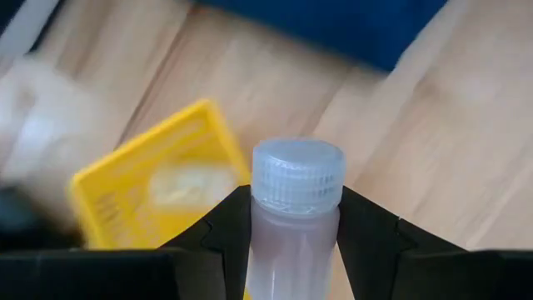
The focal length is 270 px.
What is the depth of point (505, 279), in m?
0.036
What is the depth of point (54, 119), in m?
0.231
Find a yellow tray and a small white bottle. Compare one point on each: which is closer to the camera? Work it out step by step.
Yellow tray: at (122, 197), depth ≈ 19.2 cm
Small white bottle: at (298, 165), depth ≈ 8.0 cm
Comparison: 8.0 < 19.2
Answer: small white bottle
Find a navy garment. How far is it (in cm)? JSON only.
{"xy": [367, 29], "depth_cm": 19.1}
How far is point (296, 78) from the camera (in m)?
0.205
